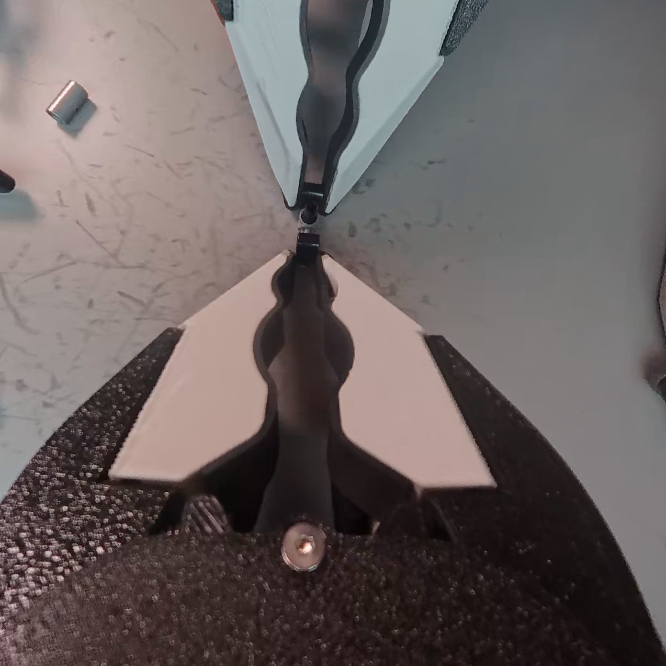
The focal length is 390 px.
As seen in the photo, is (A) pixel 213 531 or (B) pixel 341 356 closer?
(A) pixel 213 531

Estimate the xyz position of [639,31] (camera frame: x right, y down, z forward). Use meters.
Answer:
(0.151, -0.150, 0.190)

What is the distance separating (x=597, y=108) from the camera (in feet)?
0.60

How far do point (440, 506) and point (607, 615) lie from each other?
22 millimetres

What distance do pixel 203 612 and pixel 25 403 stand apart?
4.92 inches

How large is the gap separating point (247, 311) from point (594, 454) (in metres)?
0.15

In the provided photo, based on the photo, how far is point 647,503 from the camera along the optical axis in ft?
0.54

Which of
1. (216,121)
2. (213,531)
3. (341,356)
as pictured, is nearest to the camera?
(213,531)

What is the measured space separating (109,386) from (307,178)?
11.4cm

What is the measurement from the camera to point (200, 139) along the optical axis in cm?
15.0

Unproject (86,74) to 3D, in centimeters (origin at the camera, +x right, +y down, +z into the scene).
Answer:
(-10.4, -10.9, 14.5)

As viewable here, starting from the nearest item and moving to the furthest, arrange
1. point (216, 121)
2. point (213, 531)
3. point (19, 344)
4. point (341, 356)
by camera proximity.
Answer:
point (213, 531) < point (341, 356) < point (19, 344) < point (216, 121)

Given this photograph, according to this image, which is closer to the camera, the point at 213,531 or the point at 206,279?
the point at 213,531

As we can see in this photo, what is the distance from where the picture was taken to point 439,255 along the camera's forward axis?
0.531 ft

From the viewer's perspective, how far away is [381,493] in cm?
7.2

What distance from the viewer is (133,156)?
14.5cm

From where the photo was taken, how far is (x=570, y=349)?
0.17 meters

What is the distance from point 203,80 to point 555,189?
161mm

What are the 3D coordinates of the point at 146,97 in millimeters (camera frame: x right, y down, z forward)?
(-79, -99, 148)

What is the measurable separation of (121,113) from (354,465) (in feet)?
0.54

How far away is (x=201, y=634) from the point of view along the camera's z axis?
0.05 metres

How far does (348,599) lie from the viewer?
0.05m
